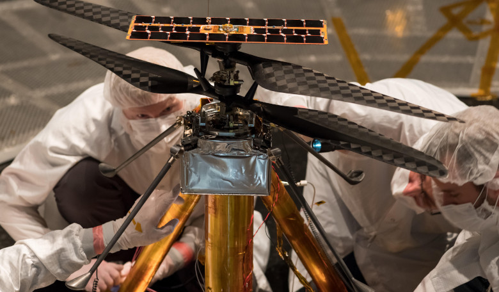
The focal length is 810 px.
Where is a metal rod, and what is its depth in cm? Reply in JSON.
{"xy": [134, 210], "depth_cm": 176.0}
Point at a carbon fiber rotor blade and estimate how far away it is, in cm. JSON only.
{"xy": [329, 87], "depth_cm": 158.9}
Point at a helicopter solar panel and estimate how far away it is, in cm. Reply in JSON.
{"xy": [228, 29], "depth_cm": 163.3}
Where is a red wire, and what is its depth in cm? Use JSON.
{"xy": [260, 225], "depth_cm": 208.1}
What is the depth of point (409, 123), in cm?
248.7
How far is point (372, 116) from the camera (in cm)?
251.2
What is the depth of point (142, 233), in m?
1.982
